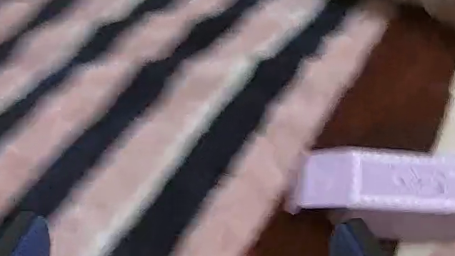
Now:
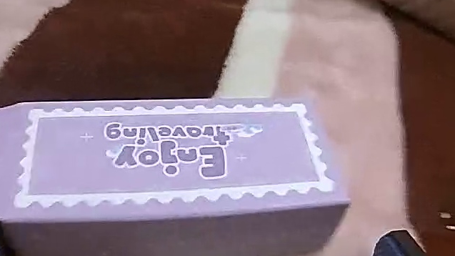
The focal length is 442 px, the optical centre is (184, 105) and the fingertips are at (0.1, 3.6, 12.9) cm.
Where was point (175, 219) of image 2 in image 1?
[421, 213]
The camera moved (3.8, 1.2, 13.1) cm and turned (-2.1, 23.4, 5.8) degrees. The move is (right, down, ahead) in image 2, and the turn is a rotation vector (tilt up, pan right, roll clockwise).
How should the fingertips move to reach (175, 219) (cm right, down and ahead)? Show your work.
In image 1: (421, 213)
Lens distortion: too large to triangulate
Depth ≈ 9.8 cm
Right of the camera = (x - centre x) · depth / focal length = (175 - 184) · 9.8 / 442 = -0.2 cm
Down from the camera = (y - centre y) · depth / focal length = (219 - 105) · 9.8 / 442 = 2.5 cm
From the fingertips = (right, down, depth) - fingertips = (-0.2, 2.5, 9.8) - (0.1, 3.6, 12.9) = (-0.3, -1.1, -3.1) cm
Between the fingers? no
